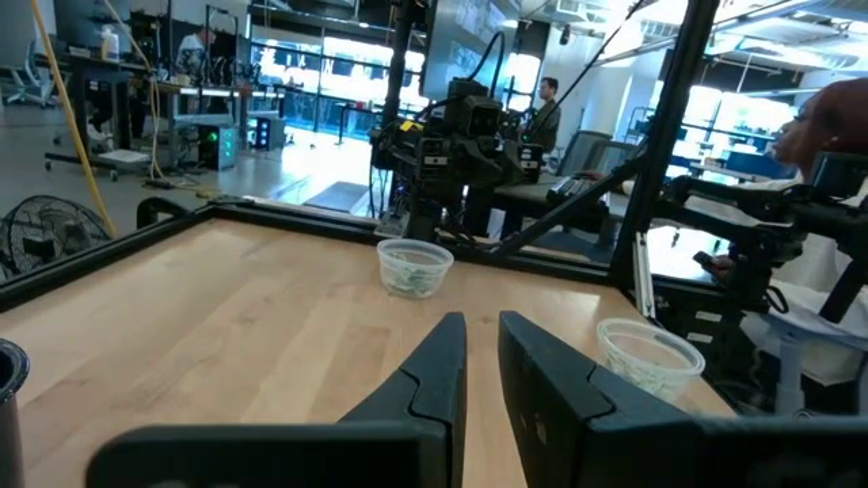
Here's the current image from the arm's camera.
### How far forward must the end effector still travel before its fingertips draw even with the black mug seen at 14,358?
9.3 centimeters

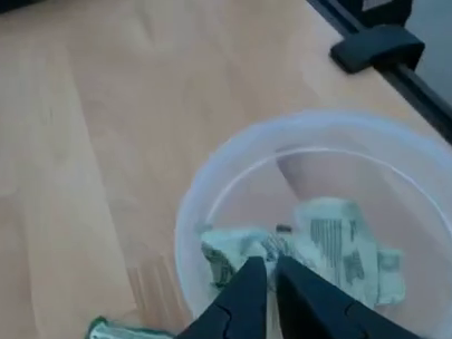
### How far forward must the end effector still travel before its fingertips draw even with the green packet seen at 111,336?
2.9 centimeters

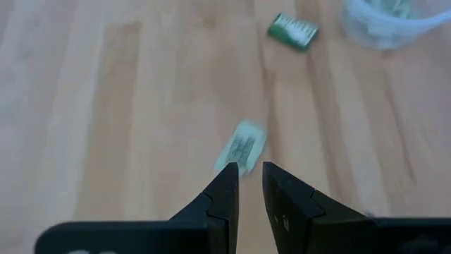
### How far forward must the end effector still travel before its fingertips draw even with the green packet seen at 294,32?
17.3 centimeters

